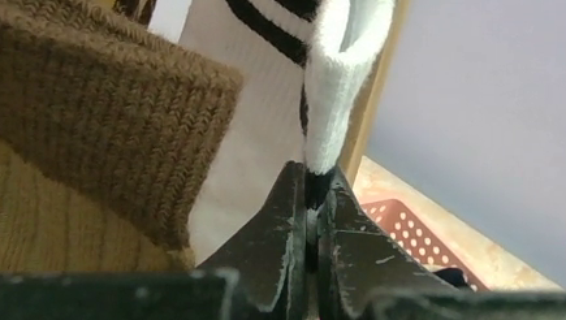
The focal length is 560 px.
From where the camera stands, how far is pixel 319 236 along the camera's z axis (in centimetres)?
9.9

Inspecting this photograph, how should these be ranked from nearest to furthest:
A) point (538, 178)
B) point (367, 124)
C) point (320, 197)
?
point (320, 197), point (367, 124), point (538, 178)

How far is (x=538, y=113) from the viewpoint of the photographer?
2.558 feet

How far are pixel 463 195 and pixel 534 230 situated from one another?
0.384ft

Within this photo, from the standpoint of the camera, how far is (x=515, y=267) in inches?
30.20

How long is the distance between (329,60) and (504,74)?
0.77 meters

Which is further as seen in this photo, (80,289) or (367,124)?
(367,124)

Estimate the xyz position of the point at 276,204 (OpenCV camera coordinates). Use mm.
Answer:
(-1, 9, 113)

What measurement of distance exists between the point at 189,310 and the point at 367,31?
0.08 meters

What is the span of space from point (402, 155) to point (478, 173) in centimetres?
13.6

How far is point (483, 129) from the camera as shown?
0.84 meters

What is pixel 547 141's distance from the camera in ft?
2.57

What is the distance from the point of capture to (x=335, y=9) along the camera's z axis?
110 mm

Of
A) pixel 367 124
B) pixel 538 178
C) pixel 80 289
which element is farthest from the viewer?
pixel 538 178

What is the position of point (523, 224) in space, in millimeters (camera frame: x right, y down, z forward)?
(363, 96, 840)

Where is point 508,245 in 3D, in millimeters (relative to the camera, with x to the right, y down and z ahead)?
(348, 131, 866)

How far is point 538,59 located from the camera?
758 mm

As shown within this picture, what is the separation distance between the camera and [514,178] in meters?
0.83

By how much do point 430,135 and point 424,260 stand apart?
314mm

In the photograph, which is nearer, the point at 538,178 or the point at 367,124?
the point at 367,124

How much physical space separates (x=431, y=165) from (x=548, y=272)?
236mm

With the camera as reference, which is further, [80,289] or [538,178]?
[538,178]

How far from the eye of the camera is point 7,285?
0.04 metres
